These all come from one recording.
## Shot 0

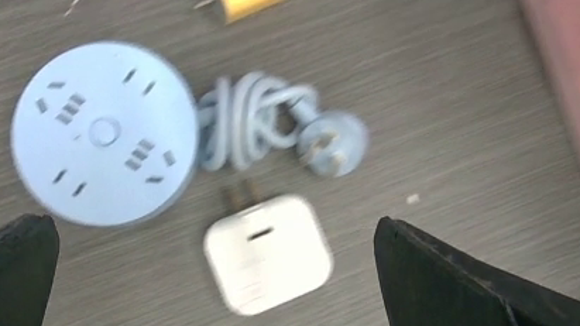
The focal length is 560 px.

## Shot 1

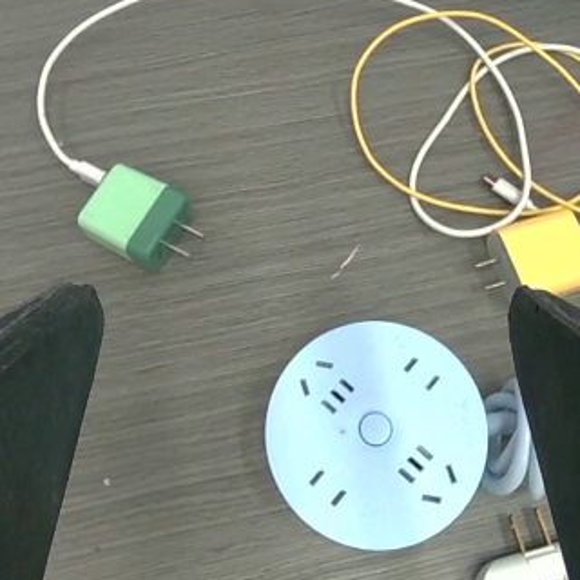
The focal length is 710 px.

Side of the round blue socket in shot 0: left.
